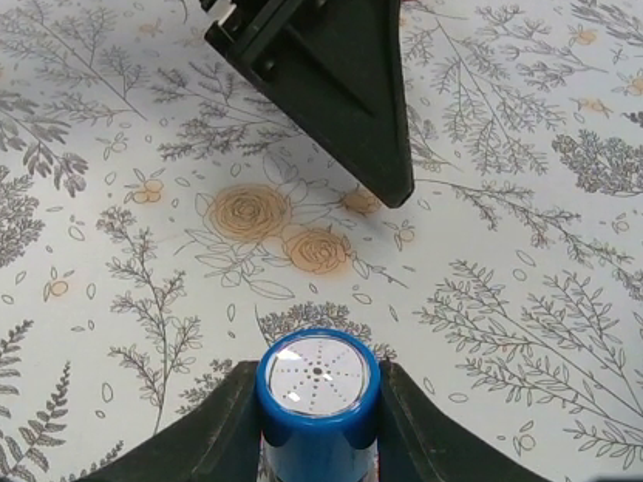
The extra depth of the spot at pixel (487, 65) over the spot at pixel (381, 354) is 0.144 m.
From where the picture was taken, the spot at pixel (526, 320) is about 0.260 m away.
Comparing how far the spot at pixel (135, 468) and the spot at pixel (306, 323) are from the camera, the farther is the spot at pixel (306, 323).
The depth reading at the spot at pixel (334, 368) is 0.130 m.
